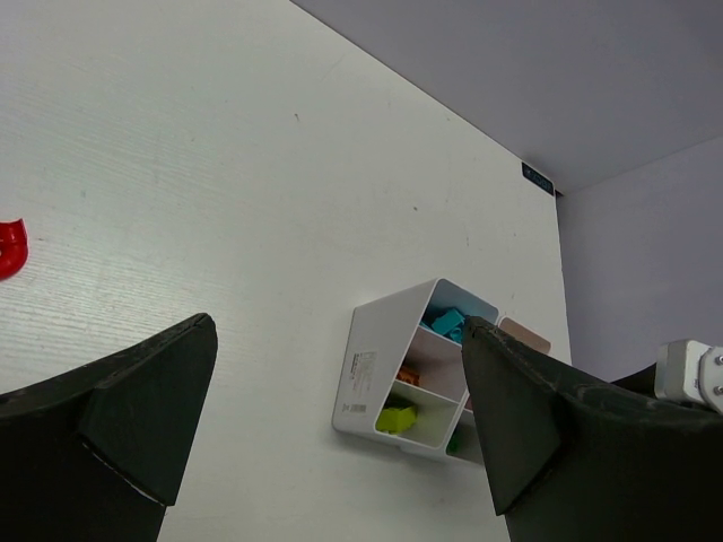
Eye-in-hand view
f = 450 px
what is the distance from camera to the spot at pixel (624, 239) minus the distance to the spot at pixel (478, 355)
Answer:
69.9 cm.
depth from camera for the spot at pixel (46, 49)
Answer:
38.7 cm.
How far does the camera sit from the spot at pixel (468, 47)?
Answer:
62.9 cm.
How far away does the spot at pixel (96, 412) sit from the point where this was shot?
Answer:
8.1 cm.
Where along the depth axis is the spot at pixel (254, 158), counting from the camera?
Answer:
48.9 cm.
